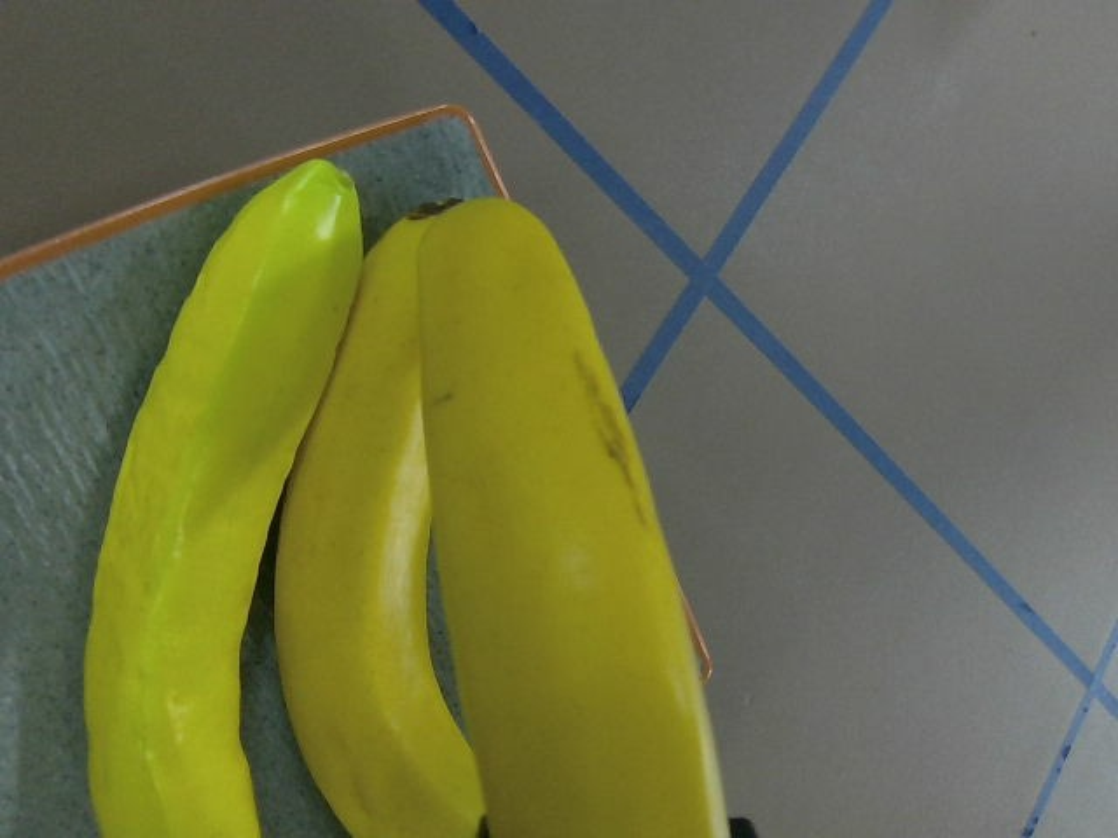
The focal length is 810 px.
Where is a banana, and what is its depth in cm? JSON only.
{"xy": [584, 706], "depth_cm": 11.5}
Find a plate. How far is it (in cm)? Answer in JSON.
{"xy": [91, 297], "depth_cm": 19.6}
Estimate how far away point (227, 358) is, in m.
0.190
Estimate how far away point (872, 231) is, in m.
0.396
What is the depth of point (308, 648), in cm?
20.5
